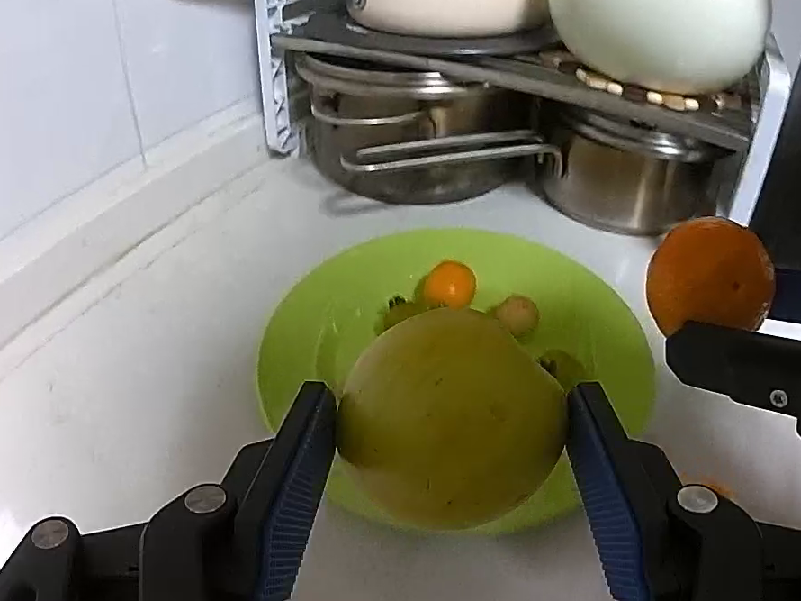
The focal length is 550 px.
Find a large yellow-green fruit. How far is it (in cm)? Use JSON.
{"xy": [453, 421], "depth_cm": 10.1}
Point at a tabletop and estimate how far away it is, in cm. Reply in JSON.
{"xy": [52, 362], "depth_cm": 28.9}
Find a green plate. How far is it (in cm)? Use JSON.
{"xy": [601, 326], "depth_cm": 32.6}
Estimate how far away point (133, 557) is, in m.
0.065
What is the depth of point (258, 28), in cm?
41.5
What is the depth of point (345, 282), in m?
0.348
